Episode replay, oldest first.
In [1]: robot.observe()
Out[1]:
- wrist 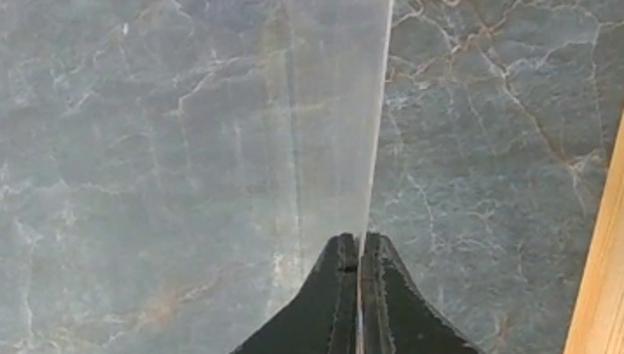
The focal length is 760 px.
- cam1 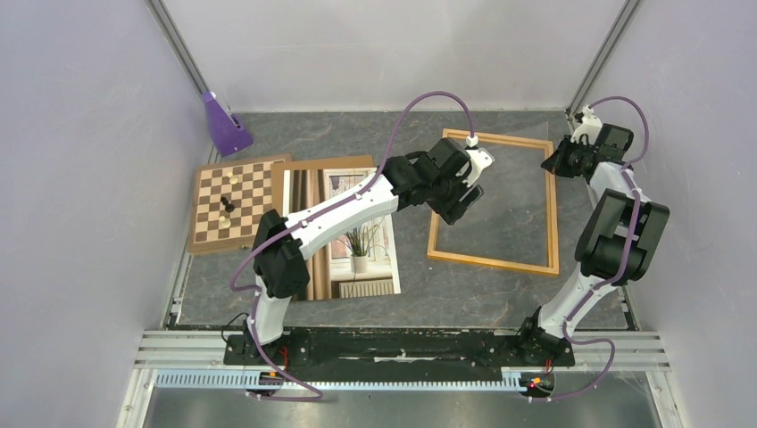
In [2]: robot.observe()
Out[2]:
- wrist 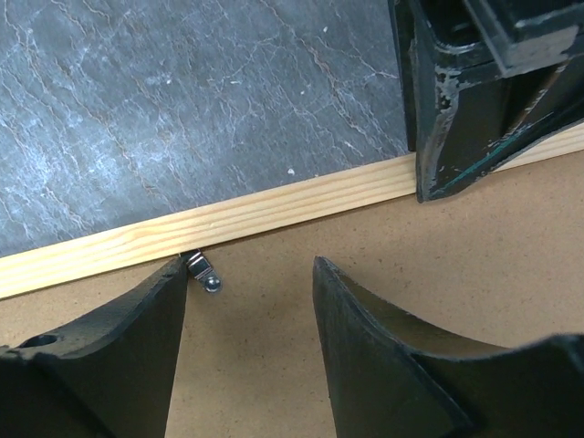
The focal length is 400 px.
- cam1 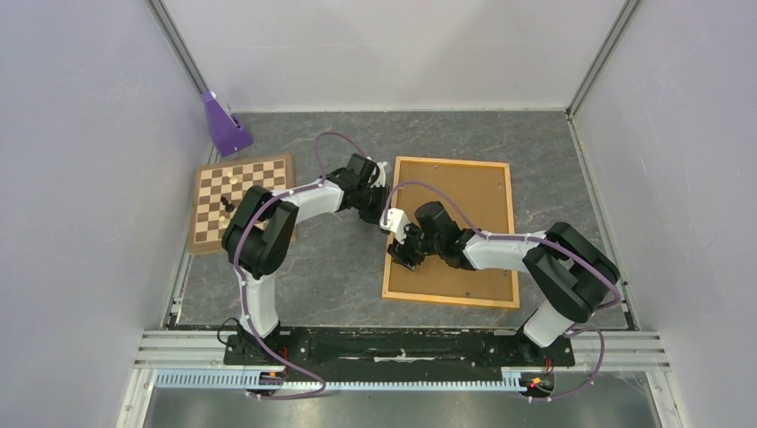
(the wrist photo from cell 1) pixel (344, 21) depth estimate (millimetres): 251
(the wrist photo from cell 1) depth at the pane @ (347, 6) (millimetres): 251
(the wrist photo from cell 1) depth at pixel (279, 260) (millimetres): 261
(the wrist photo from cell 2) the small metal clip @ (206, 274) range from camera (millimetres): 153
